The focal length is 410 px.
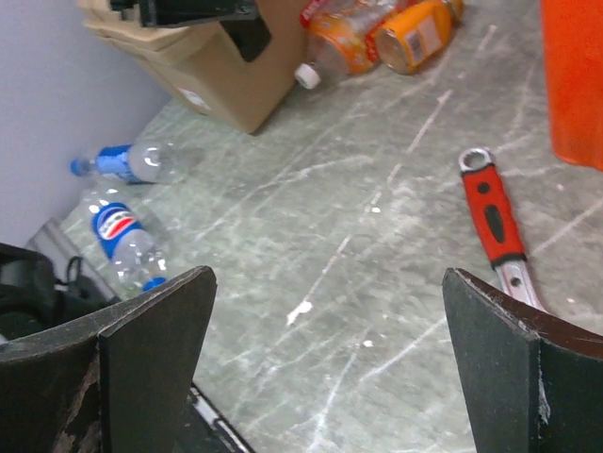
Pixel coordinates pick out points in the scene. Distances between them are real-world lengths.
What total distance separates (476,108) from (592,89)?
175mm

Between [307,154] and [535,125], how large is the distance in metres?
0.267

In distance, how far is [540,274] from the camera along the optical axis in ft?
1.055

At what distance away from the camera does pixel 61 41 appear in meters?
0.659

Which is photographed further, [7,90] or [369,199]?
[7,90]

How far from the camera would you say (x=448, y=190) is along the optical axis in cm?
40.4

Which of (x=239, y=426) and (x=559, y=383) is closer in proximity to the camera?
(x=559, y=383)

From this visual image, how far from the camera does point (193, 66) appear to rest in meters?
0.485

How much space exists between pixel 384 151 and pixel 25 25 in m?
0.554

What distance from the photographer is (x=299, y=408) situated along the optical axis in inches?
14.54

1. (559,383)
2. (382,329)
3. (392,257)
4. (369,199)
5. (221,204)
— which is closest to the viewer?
(559,383)

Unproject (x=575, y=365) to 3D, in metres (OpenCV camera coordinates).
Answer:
(0.044, 0.023, 0.062)

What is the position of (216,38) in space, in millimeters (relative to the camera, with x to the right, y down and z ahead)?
(-96, -214, 475)

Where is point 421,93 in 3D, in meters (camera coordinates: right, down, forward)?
(0.148, -0.162, 0.487)

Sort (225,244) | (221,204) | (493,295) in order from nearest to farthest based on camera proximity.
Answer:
(493,295) < (225,244) < (221,204)

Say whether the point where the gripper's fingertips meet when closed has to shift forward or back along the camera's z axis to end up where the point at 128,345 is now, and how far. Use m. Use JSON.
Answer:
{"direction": "back", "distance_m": 0.053}

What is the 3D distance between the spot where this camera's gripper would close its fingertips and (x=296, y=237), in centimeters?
32.0

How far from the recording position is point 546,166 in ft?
1.194

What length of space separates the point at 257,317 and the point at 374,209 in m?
0.169

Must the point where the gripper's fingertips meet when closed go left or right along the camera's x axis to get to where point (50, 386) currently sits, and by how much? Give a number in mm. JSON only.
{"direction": "left", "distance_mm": 52}

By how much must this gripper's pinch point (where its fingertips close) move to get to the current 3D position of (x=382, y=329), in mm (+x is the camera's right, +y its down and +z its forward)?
(63, 76, 218)

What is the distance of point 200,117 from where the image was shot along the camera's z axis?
696mm

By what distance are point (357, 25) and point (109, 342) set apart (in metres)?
0.515

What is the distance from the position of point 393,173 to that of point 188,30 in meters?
0.267

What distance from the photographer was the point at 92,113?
28.44 inches

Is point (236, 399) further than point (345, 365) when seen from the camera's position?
Yes

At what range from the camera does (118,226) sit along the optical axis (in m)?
0.554
